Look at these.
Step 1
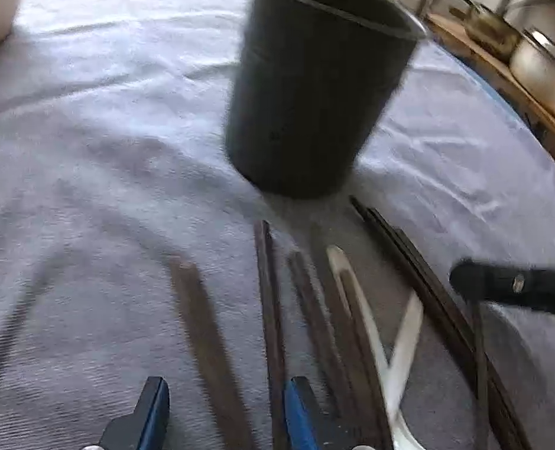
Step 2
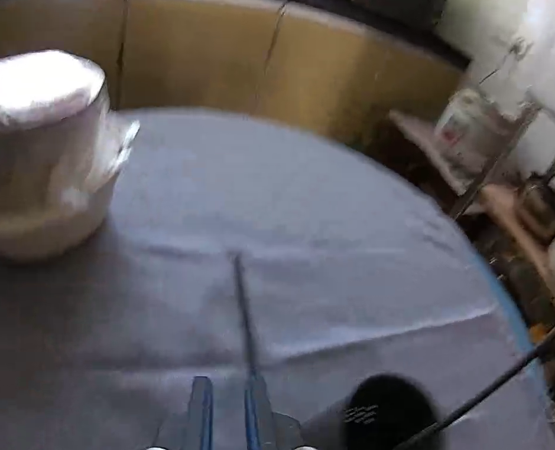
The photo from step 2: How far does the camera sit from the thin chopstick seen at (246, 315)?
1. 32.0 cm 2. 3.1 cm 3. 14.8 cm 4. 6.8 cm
1
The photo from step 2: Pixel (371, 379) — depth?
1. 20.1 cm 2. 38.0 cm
1
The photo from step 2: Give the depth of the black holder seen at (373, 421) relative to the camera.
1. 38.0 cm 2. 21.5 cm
2
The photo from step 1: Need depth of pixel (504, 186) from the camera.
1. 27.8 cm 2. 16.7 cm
1
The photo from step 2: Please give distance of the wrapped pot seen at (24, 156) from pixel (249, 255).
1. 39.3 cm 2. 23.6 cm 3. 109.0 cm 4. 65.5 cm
2
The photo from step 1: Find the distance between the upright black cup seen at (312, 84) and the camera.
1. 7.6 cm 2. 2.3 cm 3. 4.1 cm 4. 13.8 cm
4
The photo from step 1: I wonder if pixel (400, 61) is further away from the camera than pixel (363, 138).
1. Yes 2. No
2
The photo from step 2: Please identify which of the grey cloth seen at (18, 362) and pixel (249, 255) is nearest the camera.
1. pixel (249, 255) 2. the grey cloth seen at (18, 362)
2
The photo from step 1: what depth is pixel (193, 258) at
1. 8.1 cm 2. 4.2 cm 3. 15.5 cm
3
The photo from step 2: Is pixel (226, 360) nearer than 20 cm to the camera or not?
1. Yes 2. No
2
